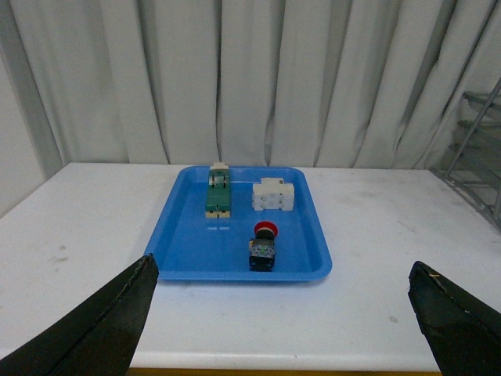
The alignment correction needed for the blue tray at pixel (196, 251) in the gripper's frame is 93 mm left and 255 mm down.
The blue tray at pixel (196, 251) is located 405 mm from the end effector's fingertips.
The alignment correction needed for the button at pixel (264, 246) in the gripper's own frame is 12 mm right and 225 mm down.
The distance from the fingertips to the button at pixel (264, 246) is 356 mm.
